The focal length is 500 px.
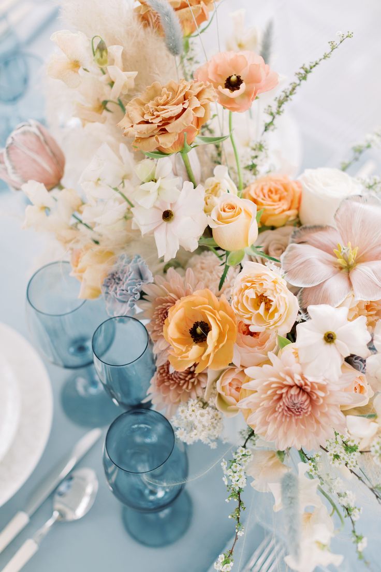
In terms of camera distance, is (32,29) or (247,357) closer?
(247,357)

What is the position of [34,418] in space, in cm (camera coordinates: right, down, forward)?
(-22, 18, 69)

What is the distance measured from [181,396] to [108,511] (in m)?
0.25

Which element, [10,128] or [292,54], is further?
[292,54]

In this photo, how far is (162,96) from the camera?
45 centimetres

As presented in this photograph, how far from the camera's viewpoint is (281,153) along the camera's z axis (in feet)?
2.60

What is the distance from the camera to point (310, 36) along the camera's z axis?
1.17 meters

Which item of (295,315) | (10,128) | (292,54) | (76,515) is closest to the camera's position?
(295,315)

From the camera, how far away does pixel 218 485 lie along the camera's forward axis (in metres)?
0.68

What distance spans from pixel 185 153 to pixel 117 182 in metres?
0.09

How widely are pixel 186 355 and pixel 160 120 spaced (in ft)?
0.68

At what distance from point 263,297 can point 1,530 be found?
0.48m

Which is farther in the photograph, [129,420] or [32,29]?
[32,29]

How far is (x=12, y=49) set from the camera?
114 centimetres

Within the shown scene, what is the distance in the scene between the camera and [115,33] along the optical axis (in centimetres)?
53

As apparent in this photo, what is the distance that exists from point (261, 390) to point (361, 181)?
34cm

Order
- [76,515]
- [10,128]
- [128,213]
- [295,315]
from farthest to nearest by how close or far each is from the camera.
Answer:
1. [10,128]
2. [76,515]
3. [128,213]
4. [295,315]

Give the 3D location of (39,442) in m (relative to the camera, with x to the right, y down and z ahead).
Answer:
(-0.20, 0.21, 0.67)

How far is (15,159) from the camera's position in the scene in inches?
23.2

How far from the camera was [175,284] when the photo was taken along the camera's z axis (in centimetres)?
50

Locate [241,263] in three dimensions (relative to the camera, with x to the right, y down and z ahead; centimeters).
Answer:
(5, -2, 54)

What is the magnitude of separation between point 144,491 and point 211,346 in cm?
25

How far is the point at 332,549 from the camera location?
57 centimetres
